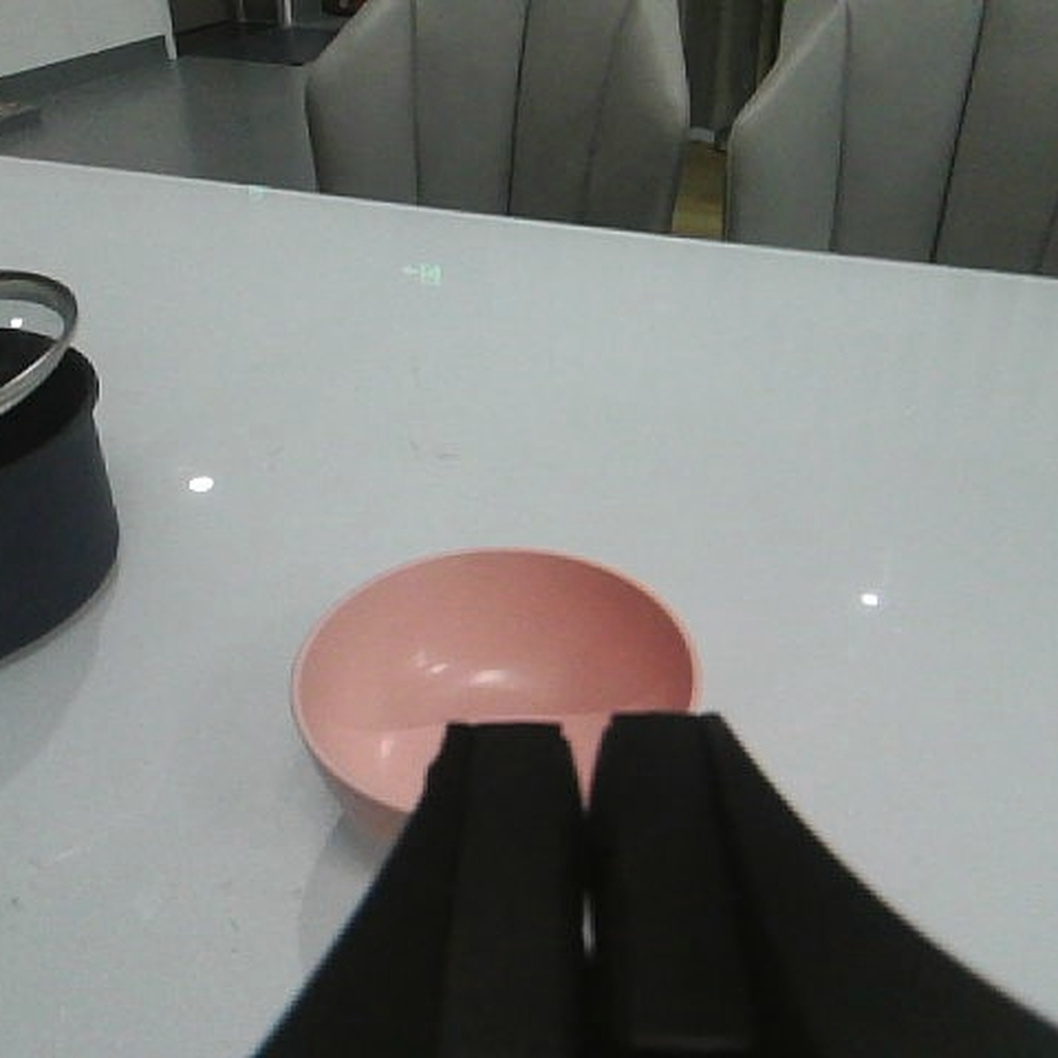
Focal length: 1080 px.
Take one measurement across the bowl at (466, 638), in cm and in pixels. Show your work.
Physical size: about 13.3 cm
Opposite edges: (294, 711), (689, 643)
Apparent size = sqrt((689 - 294)^2 + (711 - 643)^2) = 401 px
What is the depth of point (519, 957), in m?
0.077
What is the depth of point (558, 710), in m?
0.403
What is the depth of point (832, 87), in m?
1.173
